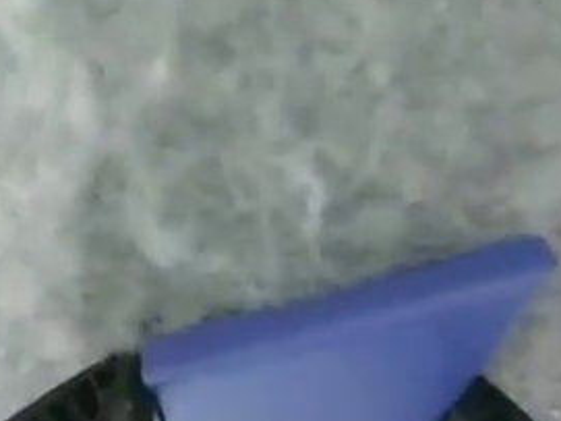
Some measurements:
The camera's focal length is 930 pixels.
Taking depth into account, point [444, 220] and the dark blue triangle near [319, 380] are 1 inch apart.
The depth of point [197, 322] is 5 inches.
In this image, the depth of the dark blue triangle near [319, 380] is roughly 4 inches.
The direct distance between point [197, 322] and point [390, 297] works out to 1 inch.
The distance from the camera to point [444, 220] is 4 inches.
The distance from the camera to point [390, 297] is 4 inches.
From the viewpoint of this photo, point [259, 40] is 4 inches away.
